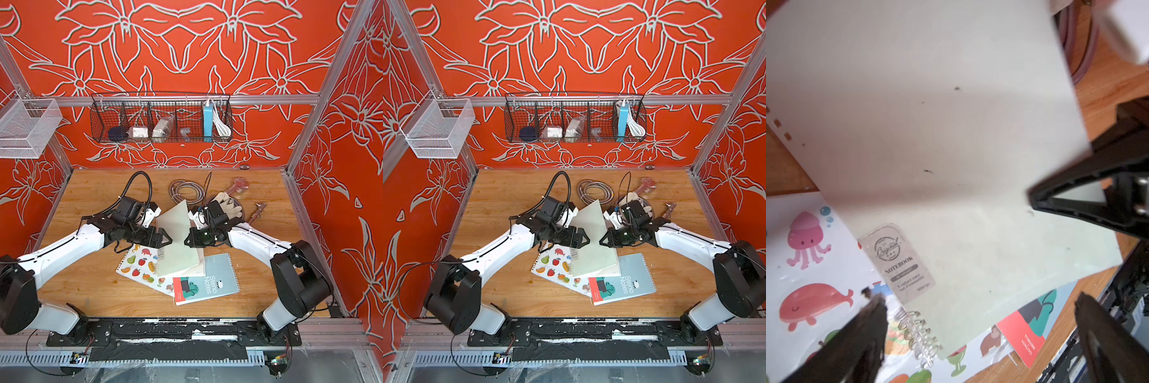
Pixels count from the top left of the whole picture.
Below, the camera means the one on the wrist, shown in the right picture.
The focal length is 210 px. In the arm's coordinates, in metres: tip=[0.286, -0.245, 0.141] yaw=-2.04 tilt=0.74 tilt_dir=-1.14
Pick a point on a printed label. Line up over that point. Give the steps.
Printed label: pixel (899, 262)
Spot straight below the gripper: (920, 264)
Gap right in the image ≈ -0.014 m
Gap up in the image ≈ 0.001 m
Image right, in the arm's axes = (cos(yaw), sin(yaw)) = (cos(-2.04), sin(-2.04)) = (-0.452, -0.892)
Image up, in the arm's axes = (-sin(yaw), cos(yaw)) = (0.892, -0.452)
Move = gap right · image right + gap up · image up = -0.014 · (-0.452, -0.892) + 0.001 · (0.892, -0.452) = (0.007, 0.012) m
New position = tip + move = (0.286, -0.245) + (0.007, 0.012) = (0.293, -0.233) m
Length of the move = √(0.007² + 0.012²) = 0.014 m
Lined up already (within 0.02 m)? 0.014 < 0.02, so yes
